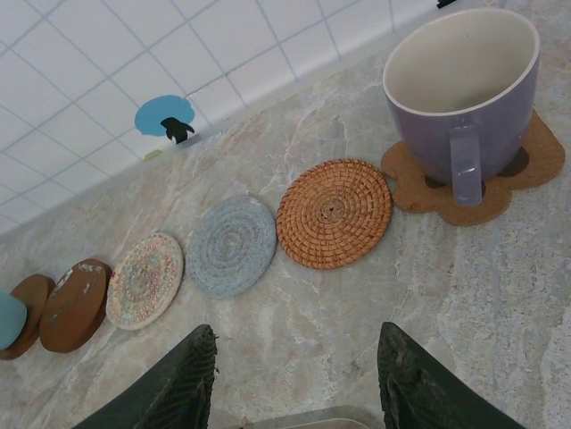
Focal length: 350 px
[request] In normalised coordinates running from -1 at the left edge to +1 at the right edge, is the purple cup's horizontal coordinate positive or negative?
[reply] positive
[request] Which direction, left or right, do you sweep the purple cup to get it farther from the gripper, as the camera sees it?
[reply] right
[request] If the camera had to face away from the cork coaster at pixel (535, 156), which way would it rotate, right or left?
[reply] left
